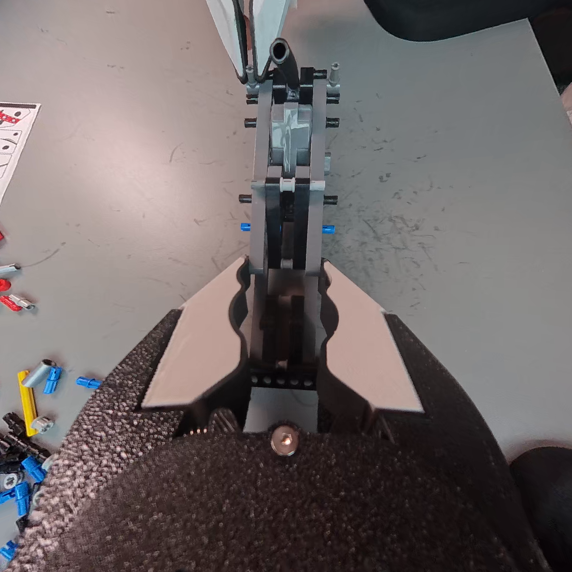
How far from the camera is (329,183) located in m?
0.186

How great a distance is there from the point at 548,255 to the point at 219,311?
221 millimetres

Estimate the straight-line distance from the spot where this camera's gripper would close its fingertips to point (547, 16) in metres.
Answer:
0.350

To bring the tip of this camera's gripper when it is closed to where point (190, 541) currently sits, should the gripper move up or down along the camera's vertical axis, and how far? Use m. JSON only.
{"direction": "down", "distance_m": 0.056}

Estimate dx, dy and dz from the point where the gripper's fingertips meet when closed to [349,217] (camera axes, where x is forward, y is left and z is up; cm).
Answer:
(2.5, -4.7, 3.6)

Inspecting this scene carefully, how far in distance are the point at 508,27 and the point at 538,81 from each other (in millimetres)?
66

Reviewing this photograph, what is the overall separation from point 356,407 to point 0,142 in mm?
333

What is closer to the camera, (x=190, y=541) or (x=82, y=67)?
(x=190, y=541)

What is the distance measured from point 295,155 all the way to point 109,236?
14.8cm

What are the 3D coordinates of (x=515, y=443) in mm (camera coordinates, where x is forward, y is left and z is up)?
(138, -132, -90)

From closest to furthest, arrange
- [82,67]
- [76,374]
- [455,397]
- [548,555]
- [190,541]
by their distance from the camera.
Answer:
1. [190,541]
2. [455,397]
3. [548,555]
4. [76,374]
5. [82,67]

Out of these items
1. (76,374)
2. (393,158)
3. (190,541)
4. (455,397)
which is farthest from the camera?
(393,158)

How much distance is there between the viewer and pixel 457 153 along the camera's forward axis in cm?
18.9

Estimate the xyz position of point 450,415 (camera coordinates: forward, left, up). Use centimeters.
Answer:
(6.0, -4.1, -3.3)

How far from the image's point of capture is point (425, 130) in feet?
0.640

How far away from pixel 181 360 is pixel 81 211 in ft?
0.610

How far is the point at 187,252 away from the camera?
6.87 inches

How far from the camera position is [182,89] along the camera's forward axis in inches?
8.41

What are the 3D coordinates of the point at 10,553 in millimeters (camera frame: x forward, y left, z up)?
(128, 147, -143)

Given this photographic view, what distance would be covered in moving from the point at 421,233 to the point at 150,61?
28.6 cm

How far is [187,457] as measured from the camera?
49 millimetres

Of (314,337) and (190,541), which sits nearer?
(190,541)

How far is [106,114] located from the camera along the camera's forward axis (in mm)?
209

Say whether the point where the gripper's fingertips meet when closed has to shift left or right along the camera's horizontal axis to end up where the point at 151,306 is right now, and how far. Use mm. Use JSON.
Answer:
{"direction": "left", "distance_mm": 93}

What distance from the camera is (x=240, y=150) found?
0.196 m

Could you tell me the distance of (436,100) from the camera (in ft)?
0.664

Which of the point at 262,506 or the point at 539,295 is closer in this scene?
the point at 262,506
